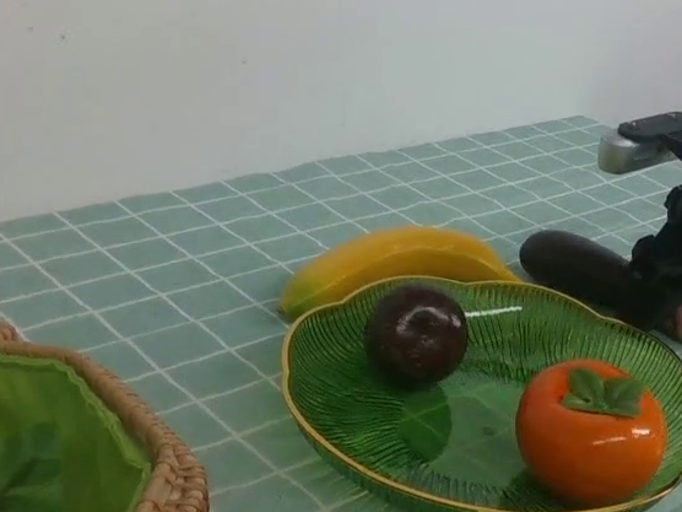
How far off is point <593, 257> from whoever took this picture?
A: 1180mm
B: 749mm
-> B: 749mm
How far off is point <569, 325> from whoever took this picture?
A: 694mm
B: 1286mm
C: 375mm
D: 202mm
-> A: 694mm
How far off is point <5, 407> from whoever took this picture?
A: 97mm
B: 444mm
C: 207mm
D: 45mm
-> B: 444mm
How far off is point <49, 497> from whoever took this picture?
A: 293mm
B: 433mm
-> B: 433mm
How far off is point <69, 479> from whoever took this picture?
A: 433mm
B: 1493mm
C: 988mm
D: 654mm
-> A: 433mm
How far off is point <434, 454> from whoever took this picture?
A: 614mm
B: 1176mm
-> A: 614mm
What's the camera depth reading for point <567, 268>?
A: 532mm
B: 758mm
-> B: 758mm
